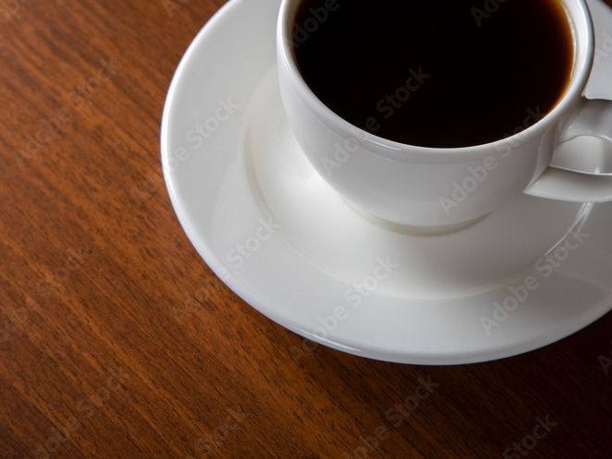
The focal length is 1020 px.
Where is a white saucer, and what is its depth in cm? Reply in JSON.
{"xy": [384, 265], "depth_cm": 29.4}
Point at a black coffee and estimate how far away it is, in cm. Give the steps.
Location: (435, 41)
Edges: (295, 27), (571, 58)
Span in pixels = √((571 − 295)² + (58 − 27)²) = 278 px
Actual span ≈ 7.9 cm
Distance from the camera = focal length × actual span ÷ span in pixels = 1020 × 7.9 ÷ 278 = 29.0 cm
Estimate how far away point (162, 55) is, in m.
0.350
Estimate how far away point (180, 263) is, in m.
0.319
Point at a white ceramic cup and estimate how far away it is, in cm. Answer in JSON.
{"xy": [461, 167], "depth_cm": 25.9}
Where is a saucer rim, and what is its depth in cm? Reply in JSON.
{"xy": [372, 348], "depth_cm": 27.3}
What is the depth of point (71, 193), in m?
0.329
